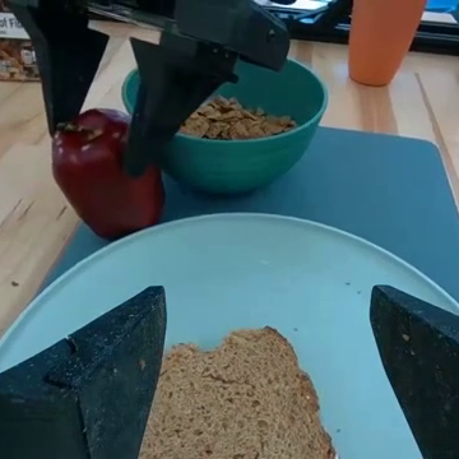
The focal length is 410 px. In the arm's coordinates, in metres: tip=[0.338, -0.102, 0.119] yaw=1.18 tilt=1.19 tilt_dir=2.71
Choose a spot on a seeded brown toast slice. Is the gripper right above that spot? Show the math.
Seeded brown toast slice: pixel (235, 406)
Going straight down, the gripper lands at: (237, 449)
Gap right in the image ≈ -0.001 m
Gap up in the image ≈ 0.019 m
Image right, in the arm's axes = (cos(yaw), sin(yaw)) = (cos(1.18), sin(1.18)) = (0.381, 0.925)
Image up, in the arm's axes = (-sin(yaw), cos(yaw)) = (-0.925, 0.381)
Move = gap right × image right + gap up × image up = -0.001 × (0.381, 0.925) + 0.019 × (-0.925, 0.381) = (-0.018, 0.006) m
Goal = tip + move = (0.338, -0.102) + (-0.018, 0.006) = (0.320, -0.096) m
Length of the move = √((-0.018)² + 0.006²) = 0.019 m
Lined up (within 0.02 m)? 0.019 < 0.02, so yes
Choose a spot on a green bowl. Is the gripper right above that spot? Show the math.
Green bowl: pixel (221, 166)
Going straight down, the gripper lands at: (237, 449)
Gap right in the image ≈ -0.013 m
Gap up in the image ≈ 0.159 m
Image right, in the arm's axes = (cos(yaw), sin(yaw)) = (cos(1.18), sin(1.18)) = (0.381, 0.925)
Image up, in the arm's axes = (-sin(yaw), cos(yaw)) = (-0.925, 0.381)
Move = gap right × image right + gap up × image up = -0.013 × (0.381, 0.925) + 0.159 × (-0.925, 0.381) = (-0.152, 0.049) m
Goal = tip + move = (0.338, -0.102) + (-0.152, 0.049) = (0.186, -0.053) m
Length of the move = √((-0.152)² + 0.049²) = 0.160 m
Lined up (within 0.02 m)? 0.160 ≥ 0.02, so no
